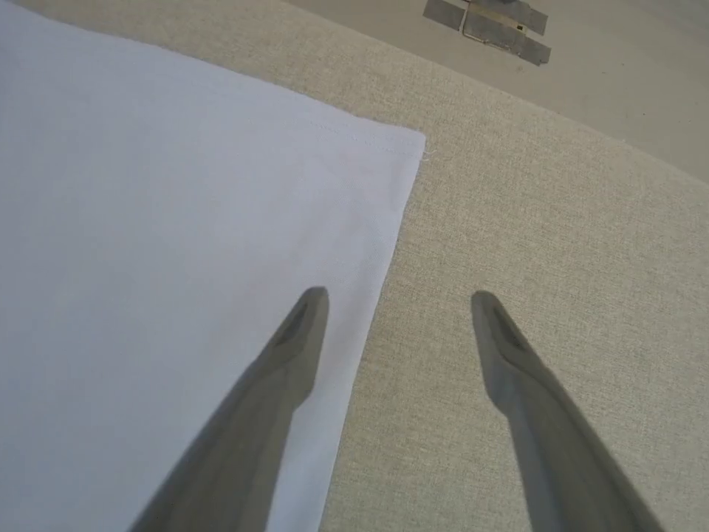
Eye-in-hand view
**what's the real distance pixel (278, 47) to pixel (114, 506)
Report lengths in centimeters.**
28.7 cm

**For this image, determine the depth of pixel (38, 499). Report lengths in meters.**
0.190 m

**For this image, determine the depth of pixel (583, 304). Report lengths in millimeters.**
237 mm

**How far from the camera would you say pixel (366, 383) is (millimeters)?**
211 mm

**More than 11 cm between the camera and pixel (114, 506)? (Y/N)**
Y

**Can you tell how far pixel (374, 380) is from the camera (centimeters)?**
21.2 cm

